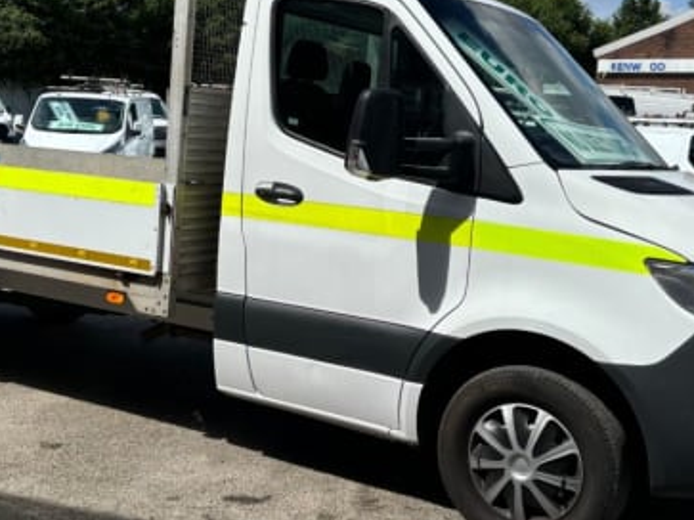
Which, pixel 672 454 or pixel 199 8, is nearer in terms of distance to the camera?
pixel 672 454

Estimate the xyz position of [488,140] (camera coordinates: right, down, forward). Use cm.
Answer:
(58, -49, 432)

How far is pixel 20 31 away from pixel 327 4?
31898 millimetres

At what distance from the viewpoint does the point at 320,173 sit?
15.2ft

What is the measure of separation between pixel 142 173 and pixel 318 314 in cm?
218

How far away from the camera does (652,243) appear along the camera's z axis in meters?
4.03

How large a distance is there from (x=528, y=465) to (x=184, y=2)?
2.64 metres

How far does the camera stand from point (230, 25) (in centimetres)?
524

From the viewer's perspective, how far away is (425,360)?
4481mm

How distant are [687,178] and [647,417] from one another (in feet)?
4.61

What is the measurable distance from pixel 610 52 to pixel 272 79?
155 feet

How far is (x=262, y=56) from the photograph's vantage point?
4.84 meters

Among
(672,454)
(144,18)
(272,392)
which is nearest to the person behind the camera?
(672,454)

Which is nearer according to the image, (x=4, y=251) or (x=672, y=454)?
(x=672, y=454)

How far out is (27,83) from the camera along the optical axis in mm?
35770

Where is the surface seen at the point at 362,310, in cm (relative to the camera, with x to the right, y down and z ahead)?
(7, 22, 462)

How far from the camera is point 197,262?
17.2 feet

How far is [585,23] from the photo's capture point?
6249 centimetres

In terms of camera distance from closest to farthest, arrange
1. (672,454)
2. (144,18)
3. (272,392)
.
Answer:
(672,454)
(272,392)
(144,18)

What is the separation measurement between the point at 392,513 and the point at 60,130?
12376 millimetres

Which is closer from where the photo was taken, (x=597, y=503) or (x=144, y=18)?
(x=597, y=503)

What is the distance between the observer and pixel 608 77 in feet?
164

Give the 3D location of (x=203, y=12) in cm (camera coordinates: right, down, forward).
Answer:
(-71, -123, 513)
